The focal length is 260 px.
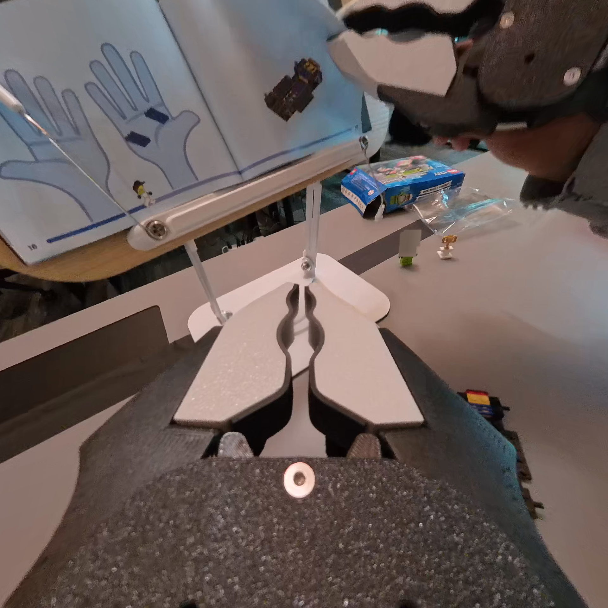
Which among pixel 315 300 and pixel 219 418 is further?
pixel 315 300

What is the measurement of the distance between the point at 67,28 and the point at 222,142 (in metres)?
0.08

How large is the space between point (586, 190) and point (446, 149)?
331.9 cm

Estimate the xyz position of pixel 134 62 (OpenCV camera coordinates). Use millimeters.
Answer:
(-94, -134, 141)

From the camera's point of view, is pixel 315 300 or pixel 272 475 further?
pixel 315 300

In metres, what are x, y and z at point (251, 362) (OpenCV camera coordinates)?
(-0.016, 0.018, 0.079)

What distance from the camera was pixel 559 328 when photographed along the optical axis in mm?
268

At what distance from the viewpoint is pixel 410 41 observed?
14.8cm

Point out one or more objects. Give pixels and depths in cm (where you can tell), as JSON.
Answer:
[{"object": "small minifigure", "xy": [407, 250]}, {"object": "book stand", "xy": [230, 204], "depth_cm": 17.0}, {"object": "bench", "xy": [493, 329], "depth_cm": 27.6}]

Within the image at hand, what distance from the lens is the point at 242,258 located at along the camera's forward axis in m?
0.43

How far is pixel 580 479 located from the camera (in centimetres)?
18.0

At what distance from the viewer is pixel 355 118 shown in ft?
0.71

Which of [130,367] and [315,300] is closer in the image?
[315,300]

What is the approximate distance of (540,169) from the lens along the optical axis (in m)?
0.17

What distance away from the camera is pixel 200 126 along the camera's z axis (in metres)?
0.16

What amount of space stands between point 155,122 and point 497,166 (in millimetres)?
743

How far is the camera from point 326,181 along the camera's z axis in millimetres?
2478

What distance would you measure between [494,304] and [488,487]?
0.31 meters
